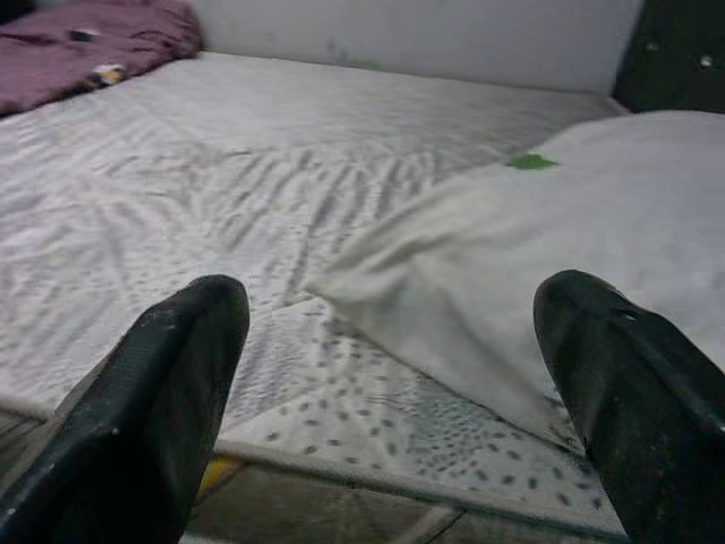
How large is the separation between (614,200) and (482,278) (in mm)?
108

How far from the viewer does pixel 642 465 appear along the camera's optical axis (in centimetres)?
6.8

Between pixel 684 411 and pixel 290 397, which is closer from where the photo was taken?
pixel 684 411

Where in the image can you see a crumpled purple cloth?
(90, 45)

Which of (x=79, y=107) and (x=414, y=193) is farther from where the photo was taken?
(x=79, y=107)

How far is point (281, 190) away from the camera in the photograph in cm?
63.5

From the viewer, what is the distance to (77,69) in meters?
1.023

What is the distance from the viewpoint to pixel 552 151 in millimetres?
426

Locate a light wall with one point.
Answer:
(431, 41)

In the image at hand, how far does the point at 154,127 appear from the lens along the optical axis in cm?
81.8

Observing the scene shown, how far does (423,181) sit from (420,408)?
437mm

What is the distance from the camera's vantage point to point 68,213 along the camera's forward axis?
539 mm

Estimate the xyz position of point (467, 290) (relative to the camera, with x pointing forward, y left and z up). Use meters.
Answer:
(0.326, -0.072, -0.014)

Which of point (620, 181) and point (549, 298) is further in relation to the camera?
point (620, 181)

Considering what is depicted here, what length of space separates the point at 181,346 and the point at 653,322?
73 millimetres

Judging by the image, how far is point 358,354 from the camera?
381 millimetres

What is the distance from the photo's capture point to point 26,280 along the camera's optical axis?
0.428 meters

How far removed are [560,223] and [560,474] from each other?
16.7 centimetres

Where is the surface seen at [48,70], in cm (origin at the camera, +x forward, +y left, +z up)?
(99.3, 68.2, 43.1)
